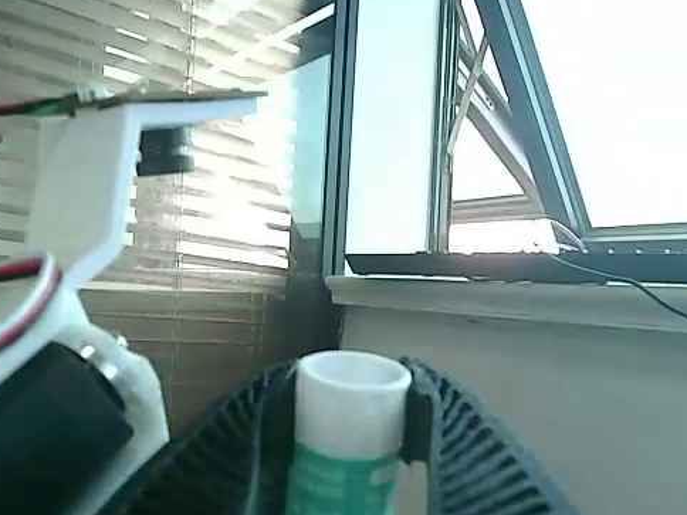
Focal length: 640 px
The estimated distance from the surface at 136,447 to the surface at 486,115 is 94.8 cm.
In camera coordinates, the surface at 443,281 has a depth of 52.9 cm.
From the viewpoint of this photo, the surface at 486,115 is 99.0 cm away.
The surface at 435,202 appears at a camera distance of 77.9 cm.
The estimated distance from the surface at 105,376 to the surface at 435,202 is 69.1 cm.
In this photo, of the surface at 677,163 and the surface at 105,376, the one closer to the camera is the surface at 105,376.
